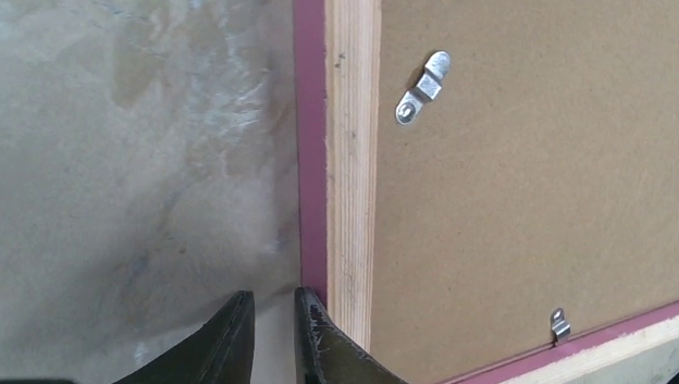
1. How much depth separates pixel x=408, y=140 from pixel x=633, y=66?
39 mm
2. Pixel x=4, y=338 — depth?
116 mm
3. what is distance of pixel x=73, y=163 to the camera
113 mm
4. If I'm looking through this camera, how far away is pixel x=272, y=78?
130 mm
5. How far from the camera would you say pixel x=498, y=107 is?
170 mm
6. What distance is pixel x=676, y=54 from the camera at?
204 mm
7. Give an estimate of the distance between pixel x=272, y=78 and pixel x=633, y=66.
150 mm
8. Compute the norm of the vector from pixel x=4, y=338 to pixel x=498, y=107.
170 mm
